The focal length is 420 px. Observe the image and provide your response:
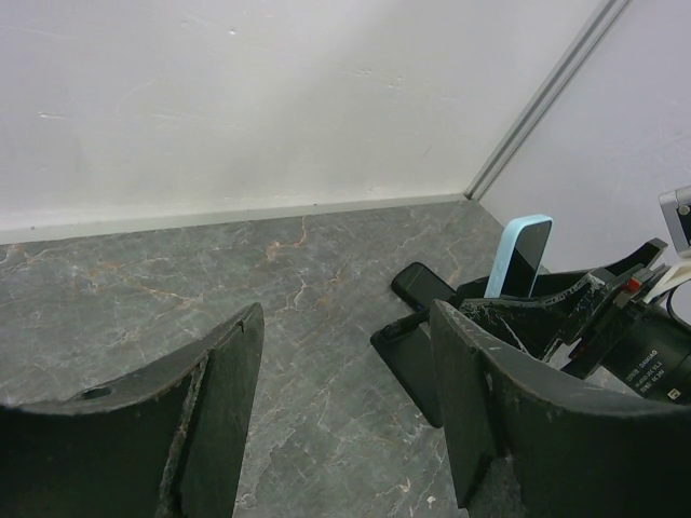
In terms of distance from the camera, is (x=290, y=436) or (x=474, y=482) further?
(x=290, y=436)

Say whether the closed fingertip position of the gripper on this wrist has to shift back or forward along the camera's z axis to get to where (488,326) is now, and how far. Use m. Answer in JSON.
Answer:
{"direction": "forward", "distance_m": 0.190}

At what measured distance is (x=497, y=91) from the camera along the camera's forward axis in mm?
673

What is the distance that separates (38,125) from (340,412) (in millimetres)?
349

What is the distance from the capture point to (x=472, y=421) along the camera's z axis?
10.0cm

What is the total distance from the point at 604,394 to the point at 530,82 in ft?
2.502

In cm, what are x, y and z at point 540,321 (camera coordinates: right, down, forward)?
(13.8, 4.4, 30.8)

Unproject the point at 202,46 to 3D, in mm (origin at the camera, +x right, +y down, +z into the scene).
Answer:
(-131, -188, 368)

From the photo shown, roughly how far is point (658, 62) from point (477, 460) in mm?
769

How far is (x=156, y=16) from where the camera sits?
331 mm

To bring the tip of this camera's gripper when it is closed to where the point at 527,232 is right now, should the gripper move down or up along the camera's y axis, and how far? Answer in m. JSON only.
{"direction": "up", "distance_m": 0.039}

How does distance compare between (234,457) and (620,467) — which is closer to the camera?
(620,467)

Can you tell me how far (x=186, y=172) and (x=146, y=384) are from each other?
0.417 metres

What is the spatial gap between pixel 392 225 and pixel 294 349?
0.296 meters

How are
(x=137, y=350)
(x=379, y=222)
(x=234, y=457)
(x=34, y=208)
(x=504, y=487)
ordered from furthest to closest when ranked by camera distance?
(x=379, y=222) > (x=34, y=208) > (x=137, y=350) > (x=234, y=457) > (x=504, y=487)

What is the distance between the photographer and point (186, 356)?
0.095m

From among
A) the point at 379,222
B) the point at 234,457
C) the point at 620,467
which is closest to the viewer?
the point at 620,467

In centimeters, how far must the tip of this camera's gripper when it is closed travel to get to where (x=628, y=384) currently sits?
22.9

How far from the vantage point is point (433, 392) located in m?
0.426

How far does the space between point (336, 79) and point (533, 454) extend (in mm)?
475

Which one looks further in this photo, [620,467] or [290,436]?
[290,436]

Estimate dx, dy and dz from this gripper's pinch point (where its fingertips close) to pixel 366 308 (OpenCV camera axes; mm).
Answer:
(19, 36, 336)

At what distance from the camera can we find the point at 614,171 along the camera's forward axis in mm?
691

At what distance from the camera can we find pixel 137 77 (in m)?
0.356

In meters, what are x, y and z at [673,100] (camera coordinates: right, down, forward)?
(0.480, -0.238, 0.623)

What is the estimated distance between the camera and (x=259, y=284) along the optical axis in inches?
17.42

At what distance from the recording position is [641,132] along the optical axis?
2.154 ft
